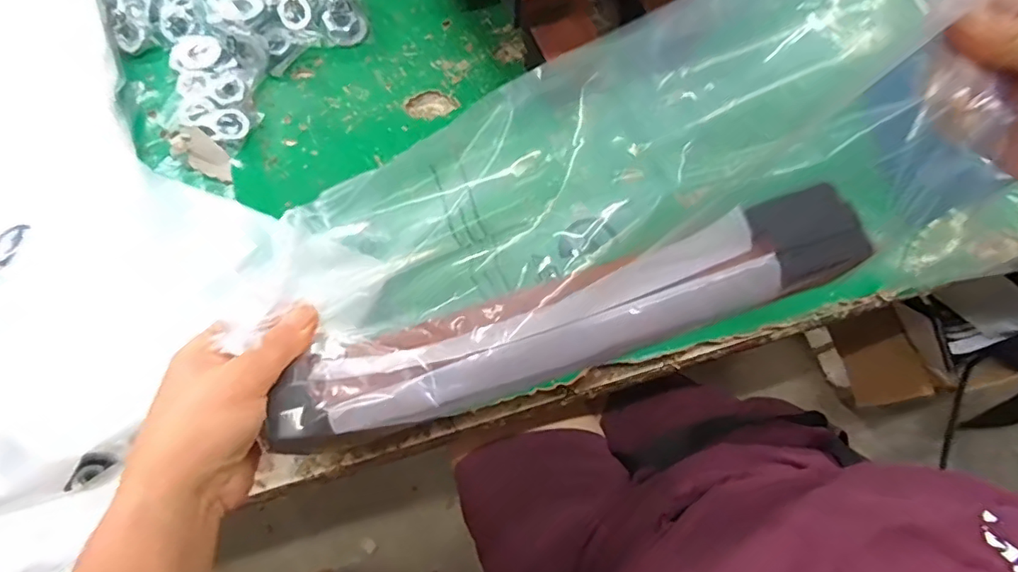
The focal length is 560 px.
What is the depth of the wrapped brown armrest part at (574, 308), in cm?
30.4
